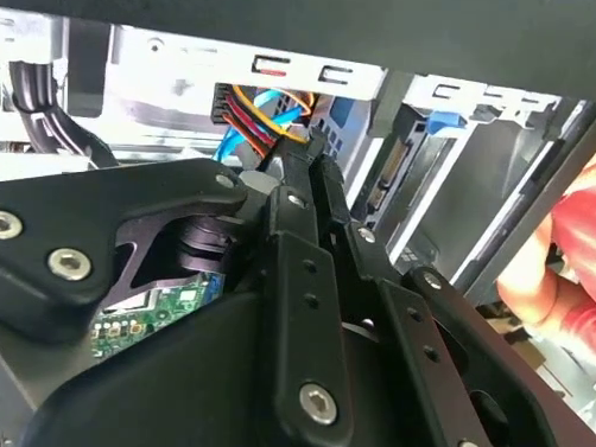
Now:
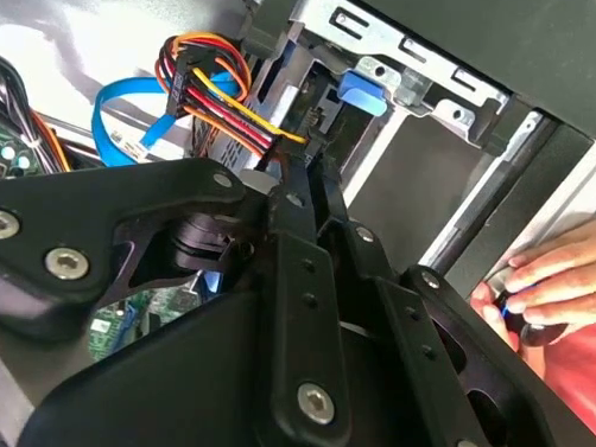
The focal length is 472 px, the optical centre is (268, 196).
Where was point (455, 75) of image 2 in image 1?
[524, 97]
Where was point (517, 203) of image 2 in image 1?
[569, 169]
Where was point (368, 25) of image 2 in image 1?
[459, 88]
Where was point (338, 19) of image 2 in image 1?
[437, 92]
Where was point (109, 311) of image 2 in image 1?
[194, 284]
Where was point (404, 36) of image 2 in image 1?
[487, 85]
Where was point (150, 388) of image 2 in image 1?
on the gripper
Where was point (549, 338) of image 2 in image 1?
hidden
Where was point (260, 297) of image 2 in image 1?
on the gripper
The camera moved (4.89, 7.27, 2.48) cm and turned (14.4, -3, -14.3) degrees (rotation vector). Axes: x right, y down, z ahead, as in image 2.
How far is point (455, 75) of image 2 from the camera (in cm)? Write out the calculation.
Same point in image 1: (524, 97)
Lens distortion: small
Without the rotation = (524, 97) rotated by (-14.4, 3, 14.3) degrees = (558, 286)
Disparity in y = 286 - 75 = 211 px
Pixels from centre = 286 - 196 = 90 px
Depth = (focal length × move down - pixels from centre × move ahead) / disparity = (472 × 7.27 - 90 × 2.48) / 211 = (3431.44 - 223.2) / 211 = 3208.24 / 211 = 15.2 cm
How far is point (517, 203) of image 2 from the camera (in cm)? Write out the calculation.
Same point in image 1: (569, 169)
Lens distortion: small
Without the rotation = (569, 169) rotated by (-14.4, 3, 14.3) degrees = (599, 374)
Disparity in y = 374 - 203 = 171 px
Pixels from centre = 374 - 196 = 178 px
Depth = (focal length × move down - pixels from centre × move ahead) / disparity = (472 × 7.27 - 178 × 2.48) / 171 = (3431.44 - 441.44) / 171 = 2990 / 171 = 17.5 cm
